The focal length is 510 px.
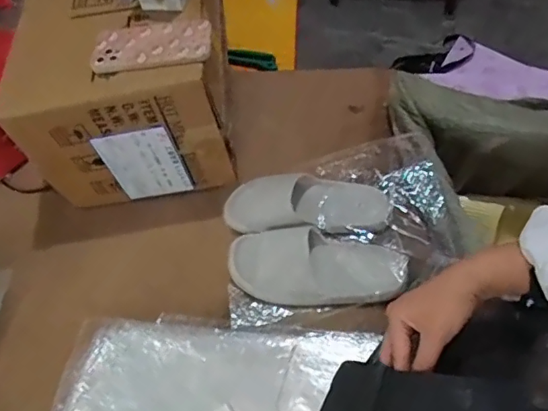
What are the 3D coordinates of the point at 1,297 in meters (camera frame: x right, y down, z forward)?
(-0.380, 0.128, 0.745)

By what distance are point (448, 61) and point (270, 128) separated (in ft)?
1.510

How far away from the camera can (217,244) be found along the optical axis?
0.796m

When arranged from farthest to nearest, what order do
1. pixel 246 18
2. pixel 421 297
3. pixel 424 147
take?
1. pixel 246 18
2. pixel 424 147
3. pixel 421 297

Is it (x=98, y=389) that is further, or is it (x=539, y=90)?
(x=539, y=90)

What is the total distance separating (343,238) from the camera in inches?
28.84

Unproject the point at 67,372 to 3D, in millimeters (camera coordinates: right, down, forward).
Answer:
(-277, 224, 708)

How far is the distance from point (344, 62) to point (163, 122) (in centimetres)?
143.8

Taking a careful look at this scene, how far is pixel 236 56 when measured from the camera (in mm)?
990

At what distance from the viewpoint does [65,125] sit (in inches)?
27.46

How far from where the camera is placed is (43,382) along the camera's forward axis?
28.26 inches

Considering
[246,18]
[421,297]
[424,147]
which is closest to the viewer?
[421,297]

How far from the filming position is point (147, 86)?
0.669m

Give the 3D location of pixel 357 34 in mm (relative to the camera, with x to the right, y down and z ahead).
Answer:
(299, -611, 1804)

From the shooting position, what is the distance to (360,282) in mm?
708

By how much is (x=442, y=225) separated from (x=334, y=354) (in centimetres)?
22.2

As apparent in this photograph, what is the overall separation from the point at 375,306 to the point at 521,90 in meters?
0.597

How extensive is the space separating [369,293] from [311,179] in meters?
0.210

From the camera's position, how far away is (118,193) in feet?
2.722

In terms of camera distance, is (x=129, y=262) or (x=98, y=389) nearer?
(x=98, y=389)

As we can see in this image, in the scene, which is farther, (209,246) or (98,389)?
(209,246)

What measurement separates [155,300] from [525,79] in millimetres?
818

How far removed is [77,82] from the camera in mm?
687
